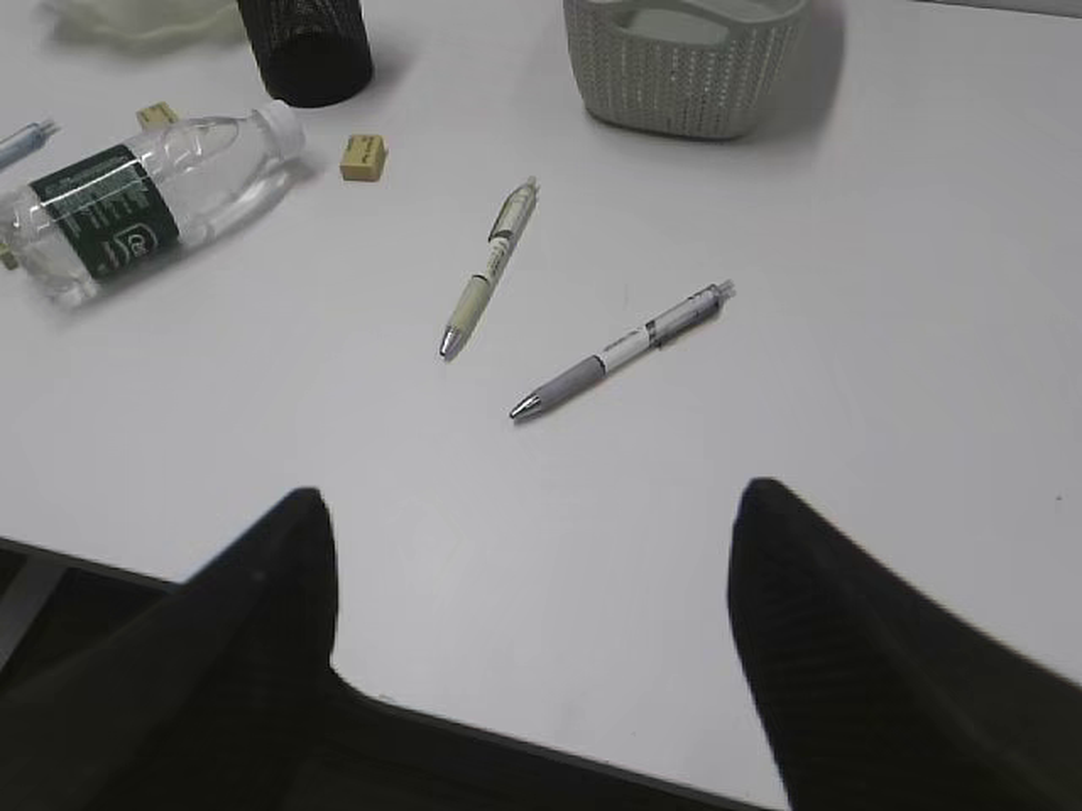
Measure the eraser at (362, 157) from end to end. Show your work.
True size: about 2.4 cm
Opposite edges: (344, 156), (385, 159)
Size in the image = sqrt((385 - 344)^2 + (159 - 156)^2) = 41 px
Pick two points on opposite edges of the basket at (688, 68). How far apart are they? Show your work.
True size: about 12.5 cm
Opposite edges: (573, 70), (783, 70)
Size in the image = 783 - 573 = 210 px
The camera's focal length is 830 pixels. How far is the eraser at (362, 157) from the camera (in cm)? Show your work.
Distance from the camera = focal length * true size / size in the image = 830 * 2.4 / 41 = 48.6 cm
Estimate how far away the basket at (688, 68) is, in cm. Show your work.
Distance from the camera = focal length * true size / size in the image = 830 * 12.5 / 210 = 49.4 cm
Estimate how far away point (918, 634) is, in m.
0.080
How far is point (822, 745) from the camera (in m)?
0.090
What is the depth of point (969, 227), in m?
0.470
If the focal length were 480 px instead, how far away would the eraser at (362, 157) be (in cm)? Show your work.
Distance from the camera = focal length * true size / size in the image = 480 * 2.4 / 41 = 28.1 cm
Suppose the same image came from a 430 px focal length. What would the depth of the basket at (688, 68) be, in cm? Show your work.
Distance from the camera = focal length * true size / size in the image = 430 * 12.5 / 210 = 25.6 cm
